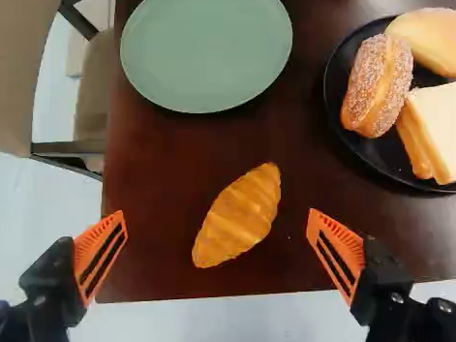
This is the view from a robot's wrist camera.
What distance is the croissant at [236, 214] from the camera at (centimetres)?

24.3 centimetres

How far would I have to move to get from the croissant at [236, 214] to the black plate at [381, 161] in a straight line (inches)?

7.8 inches

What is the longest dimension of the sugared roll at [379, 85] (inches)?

5.1 inches

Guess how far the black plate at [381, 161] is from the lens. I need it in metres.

0.286 metres

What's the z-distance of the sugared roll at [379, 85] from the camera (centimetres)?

25.5 centimetres

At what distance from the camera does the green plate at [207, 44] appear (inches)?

13.9 inches

